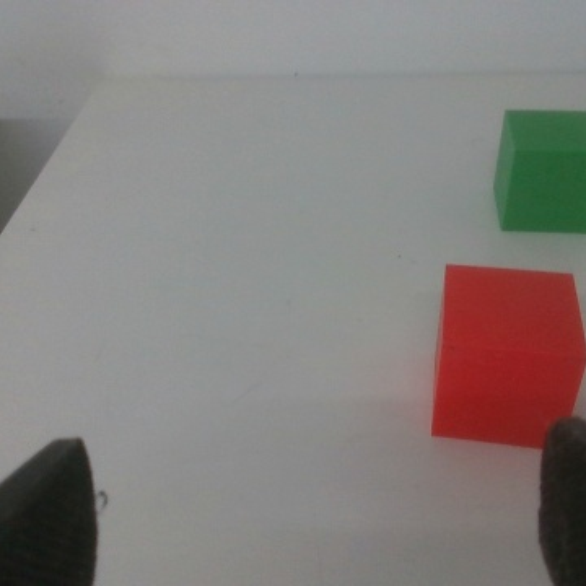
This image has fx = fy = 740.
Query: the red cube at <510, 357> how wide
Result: around 0.052 metres
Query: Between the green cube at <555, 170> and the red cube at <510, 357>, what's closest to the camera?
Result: the red cube
